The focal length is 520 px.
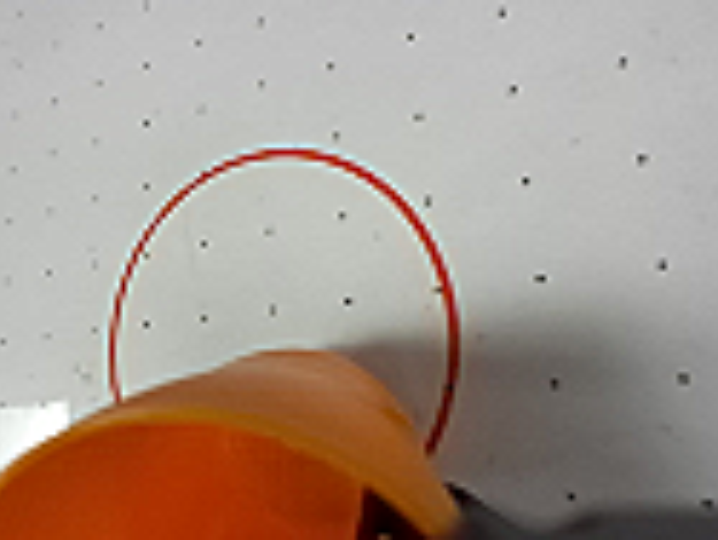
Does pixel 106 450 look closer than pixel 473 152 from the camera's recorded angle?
Yes

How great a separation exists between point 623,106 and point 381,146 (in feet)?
0.205

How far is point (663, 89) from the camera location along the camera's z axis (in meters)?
0.127

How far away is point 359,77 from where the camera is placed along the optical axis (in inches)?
6.29

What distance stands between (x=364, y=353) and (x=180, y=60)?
0.426 feet

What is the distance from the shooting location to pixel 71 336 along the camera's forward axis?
0.634 feet

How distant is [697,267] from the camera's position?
0.119m

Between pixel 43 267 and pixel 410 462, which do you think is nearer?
pixel 410 462

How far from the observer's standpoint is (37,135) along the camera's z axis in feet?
0.715

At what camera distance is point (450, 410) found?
0.136 meters

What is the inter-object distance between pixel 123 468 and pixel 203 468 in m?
0.031

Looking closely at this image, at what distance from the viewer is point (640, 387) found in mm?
119

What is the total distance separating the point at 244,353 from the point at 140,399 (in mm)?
87

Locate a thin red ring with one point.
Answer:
(284, 272)

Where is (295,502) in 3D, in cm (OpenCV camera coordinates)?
(-1.9, 6.9, 15.3)

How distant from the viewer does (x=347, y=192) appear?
0.513 feet

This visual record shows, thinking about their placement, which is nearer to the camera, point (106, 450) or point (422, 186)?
point (106, 450)

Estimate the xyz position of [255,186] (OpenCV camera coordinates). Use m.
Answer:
(-0.034, -0.028, 0.170)
